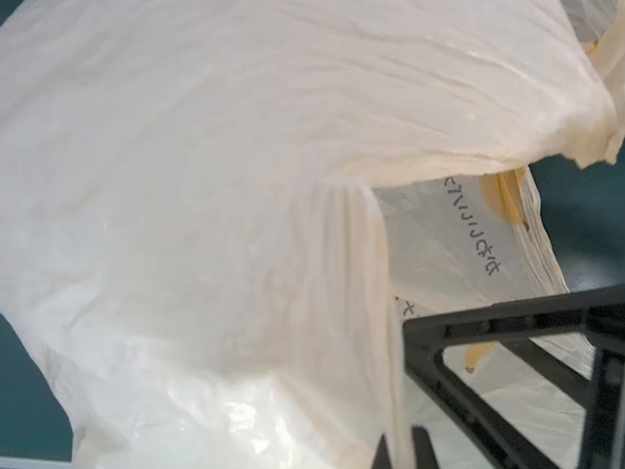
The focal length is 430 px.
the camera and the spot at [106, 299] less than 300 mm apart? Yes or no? Yes.
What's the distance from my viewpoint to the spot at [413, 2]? 111 mm.
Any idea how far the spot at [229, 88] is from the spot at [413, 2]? 54 mm.
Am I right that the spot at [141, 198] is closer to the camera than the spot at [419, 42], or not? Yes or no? No.
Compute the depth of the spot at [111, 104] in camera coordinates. 135 mm.
